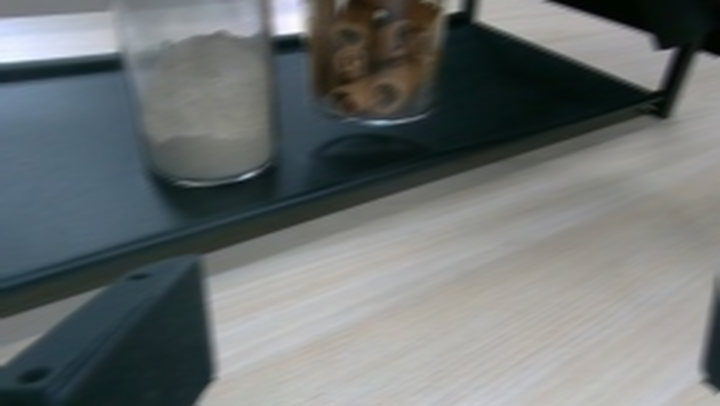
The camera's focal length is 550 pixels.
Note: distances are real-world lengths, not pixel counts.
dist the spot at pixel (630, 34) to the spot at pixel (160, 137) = 47.4 cm
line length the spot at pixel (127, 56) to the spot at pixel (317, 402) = 13.6 cm
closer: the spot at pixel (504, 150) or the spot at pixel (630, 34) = the spot at pixel (504, 150)
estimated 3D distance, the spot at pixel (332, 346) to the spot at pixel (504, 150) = 14.4 cm
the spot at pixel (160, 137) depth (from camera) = 21.0 cm
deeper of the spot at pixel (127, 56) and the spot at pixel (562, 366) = the spot at pixel (127, 56)
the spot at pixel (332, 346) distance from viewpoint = 15.7 cm
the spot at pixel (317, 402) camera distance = 14.0 cm
